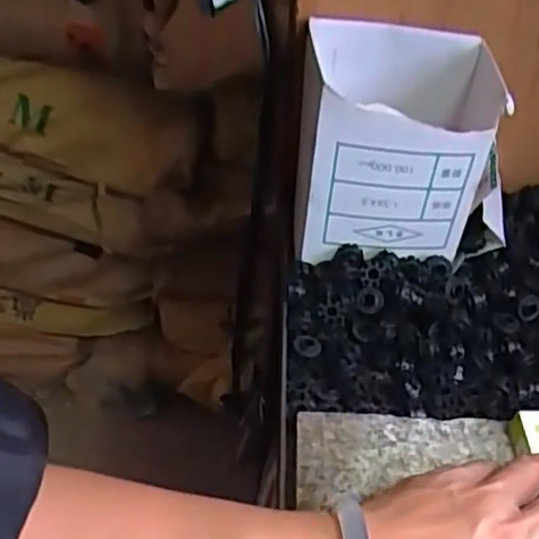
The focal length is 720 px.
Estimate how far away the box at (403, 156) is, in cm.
48.8
